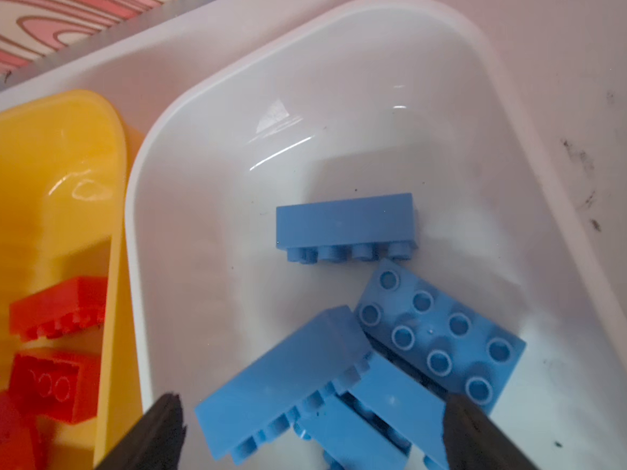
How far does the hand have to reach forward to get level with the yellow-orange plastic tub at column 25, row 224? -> 6.9 inches.
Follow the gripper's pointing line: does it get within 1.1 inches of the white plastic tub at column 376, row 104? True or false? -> False.
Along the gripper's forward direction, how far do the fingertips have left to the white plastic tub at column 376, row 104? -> 5.1 inches.
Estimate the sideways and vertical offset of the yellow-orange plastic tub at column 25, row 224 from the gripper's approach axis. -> Left 8.1 inches; down 1.7 inches.
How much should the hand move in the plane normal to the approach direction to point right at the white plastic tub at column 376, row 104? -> Right 1.5 inches; up 1.9 inches.
